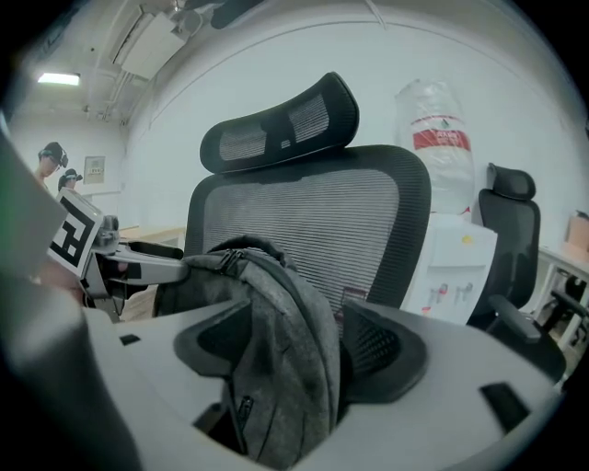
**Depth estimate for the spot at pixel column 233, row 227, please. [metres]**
0.305 m

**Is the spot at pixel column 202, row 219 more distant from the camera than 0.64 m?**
no

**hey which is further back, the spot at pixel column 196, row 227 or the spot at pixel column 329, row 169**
the spot at pixel column 196, row 227

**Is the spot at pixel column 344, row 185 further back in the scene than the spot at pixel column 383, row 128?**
no

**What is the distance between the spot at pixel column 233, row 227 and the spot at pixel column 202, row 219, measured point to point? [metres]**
0.131 m

